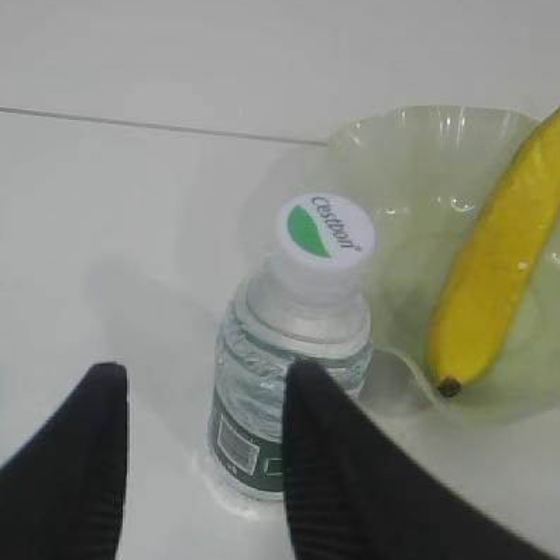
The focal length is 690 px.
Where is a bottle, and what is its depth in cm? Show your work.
Location: (299, 308)
Edge pixels: (223, 323), (366, 370)
Size in pixels = √((366 − 223)² + (370 − 323)²) = 151 px
Real size ≈ 5.5 cm
Distance from the camera = focal length × real size ÷ size in pixels = 690 × 5.5 ÷ 151 = 25.1 cm
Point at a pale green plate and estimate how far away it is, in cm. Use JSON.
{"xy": [422, 167], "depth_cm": 44.9}
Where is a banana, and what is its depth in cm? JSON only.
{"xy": [494, 265], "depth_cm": 39.0}
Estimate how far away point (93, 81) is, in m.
0.540
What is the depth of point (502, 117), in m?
0.443
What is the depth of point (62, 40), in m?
0.574
